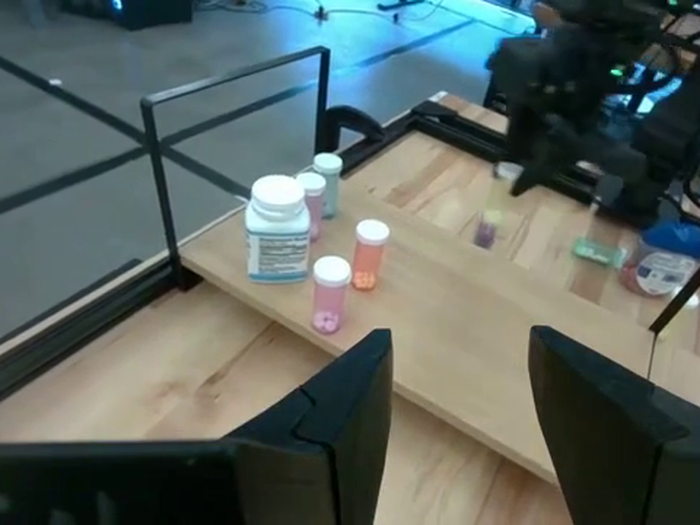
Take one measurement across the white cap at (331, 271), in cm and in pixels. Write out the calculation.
Actual size ≈ 2.6 cm
Endpoints: (314, 271), (350, 271)
Apparent size = 350 - 314 = 36 px
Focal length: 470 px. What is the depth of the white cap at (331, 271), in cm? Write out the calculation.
Distance = focal length × actual size / apparent size = 470 × 2.6 / 36 = 33.9 cm
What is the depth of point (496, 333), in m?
0.41
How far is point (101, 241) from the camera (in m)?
1.57
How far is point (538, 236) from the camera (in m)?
0.61
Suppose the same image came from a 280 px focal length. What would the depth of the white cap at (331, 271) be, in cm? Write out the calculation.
Distance = focal length × actual size / apparent size = 280 × 2.6 / 36 = 20.2 cm
